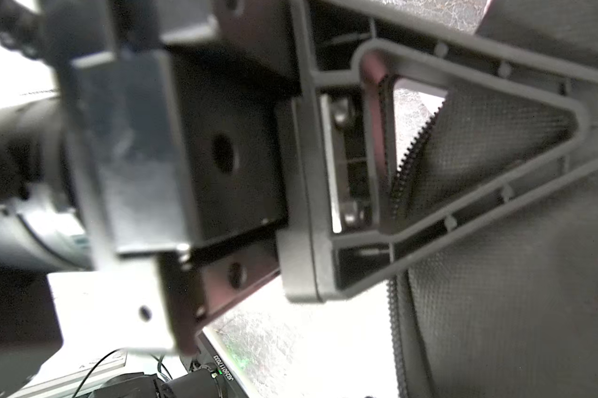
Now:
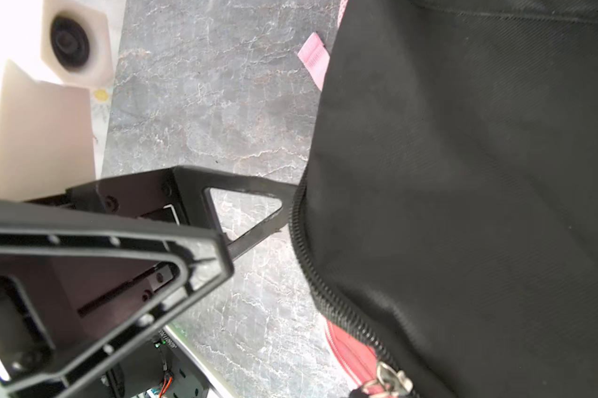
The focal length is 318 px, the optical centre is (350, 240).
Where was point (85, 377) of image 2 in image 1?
moved
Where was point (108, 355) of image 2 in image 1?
moved
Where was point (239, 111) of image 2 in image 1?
hidden
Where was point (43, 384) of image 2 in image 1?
moved
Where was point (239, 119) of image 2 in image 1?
hidden
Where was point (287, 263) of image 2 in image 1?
[373, 317]
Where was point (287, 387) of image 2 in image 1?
out of view
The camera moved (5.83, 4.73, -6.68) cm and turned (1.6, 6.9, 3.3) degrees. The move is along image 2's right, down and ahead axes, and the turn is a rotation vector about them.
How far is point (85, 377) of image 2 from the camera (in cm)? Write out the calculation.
Match in image 1: it moved, so can't triangulate
Depth ≈ 10.7 cm
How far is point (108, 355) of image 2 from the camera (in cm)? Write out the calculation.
Match in image 1: it moved, so can't triangulate
Depth ≈ 11.1 cm
